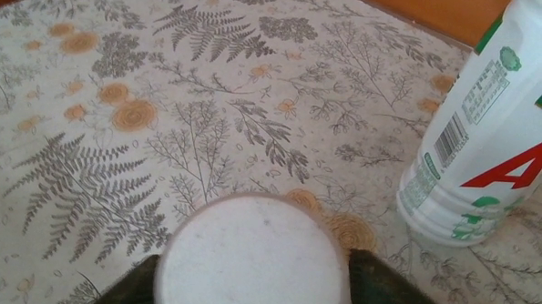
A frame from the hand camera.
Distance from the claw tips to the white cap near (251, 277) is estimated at 2.7 cm.
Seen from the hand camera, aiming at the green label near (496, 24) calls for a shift up.
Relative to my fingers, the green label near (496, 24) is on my right.
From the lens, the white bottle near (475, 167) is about 18.0 cm away.
